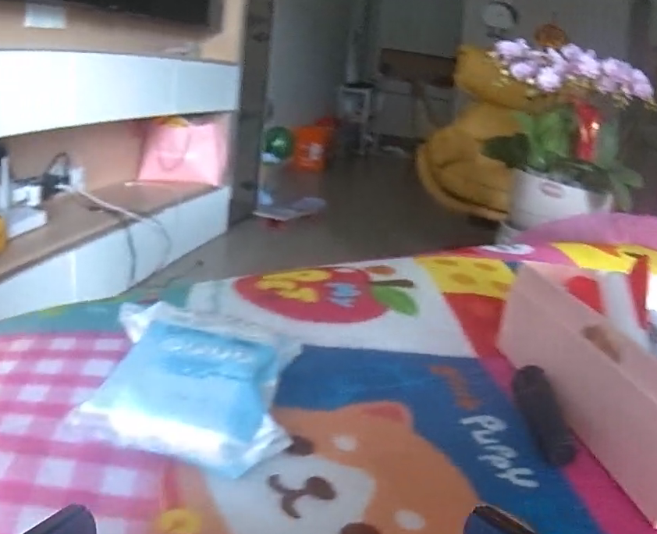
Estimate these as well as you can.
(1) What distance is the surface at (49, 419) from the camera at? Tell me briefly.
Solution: About 9.7in.
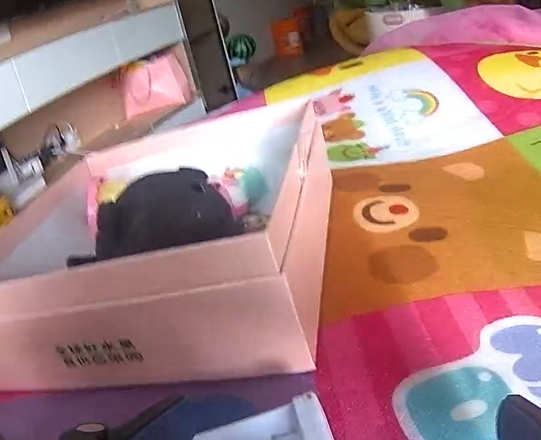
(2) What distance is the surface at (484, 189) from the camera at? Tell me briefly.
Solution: About 12.7in.
